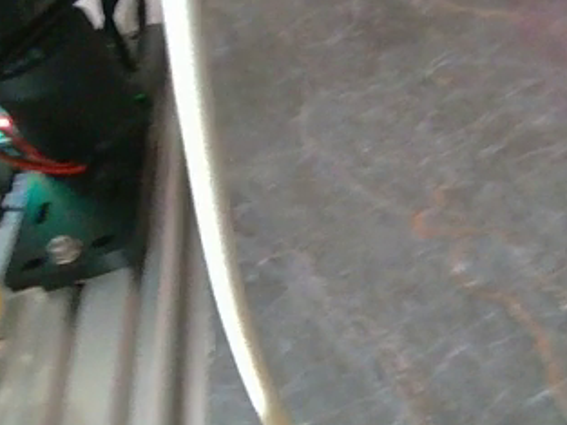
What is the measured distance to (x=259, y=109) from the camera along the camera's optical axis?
0.357 meters

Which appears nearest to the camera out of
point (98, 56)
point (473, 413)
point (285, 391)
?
point (473, 413)

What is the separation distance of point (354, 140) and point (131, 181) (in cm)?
10.7

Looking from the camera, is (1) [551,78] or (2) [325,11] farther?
(2) [325,11]

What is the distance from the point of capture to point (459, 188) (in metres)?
0.268

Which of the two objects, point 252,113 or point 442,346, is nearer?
point 442,346

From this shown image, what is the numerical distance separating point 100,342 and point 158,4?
0.278m

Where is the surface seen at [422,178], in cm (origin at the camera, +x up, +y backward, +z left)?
(1.4, -28.0, -5.6)

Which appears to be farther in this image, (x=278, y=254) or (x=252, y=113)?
(x=252, y=113)

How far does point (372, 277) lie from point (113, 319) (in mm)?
109

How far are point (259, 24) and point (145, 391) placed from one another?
0.789 feet

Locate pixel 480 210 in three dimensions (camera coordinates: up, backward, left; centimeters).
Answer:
(0.1, -25.7, -7.3)

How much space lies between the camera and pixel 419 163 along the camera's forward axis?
0.940ft

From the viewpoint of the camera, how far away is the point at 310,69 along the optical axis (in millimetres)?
365

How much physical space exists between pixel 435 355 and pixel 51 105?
0.211 meters

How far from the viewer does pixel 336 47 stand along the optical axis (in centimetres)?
37.0

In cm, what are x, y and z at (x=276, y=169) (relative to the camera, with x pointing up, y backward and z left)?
(1.9, -31.9, 0.3)

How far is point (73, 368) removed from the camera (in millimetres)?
280

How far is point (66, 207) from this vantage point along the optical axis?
34.4 cm

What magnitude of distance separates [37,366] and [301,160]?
14.0 centimetres

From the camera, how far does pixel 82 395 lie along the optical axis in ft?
0.873

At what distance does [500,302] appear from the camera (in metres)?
0.226

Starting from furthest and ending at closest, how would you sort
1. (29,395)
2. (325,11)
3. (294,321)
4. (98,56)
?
(325,11) → (98,56) → (29,395) → (294,321)
